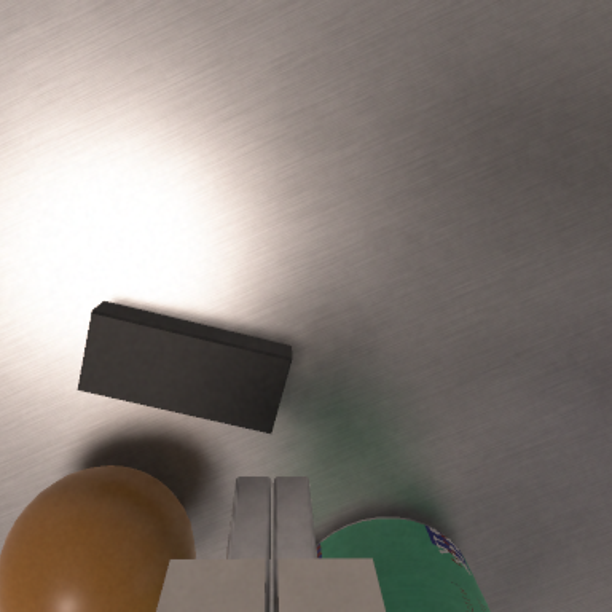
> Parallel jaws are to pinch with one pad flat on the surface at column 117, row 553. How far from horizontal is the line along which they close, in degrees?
Around 40 degrees.
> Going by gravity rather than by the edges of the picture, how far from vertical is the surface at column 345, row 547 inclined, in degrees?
Around 0 degrees.
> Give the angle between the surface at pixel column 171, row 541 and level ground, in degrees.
Around 75 degrees.
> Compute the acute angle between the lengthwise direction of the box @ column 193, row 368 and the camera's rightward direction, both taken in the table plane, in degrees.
Around 15 degrees.
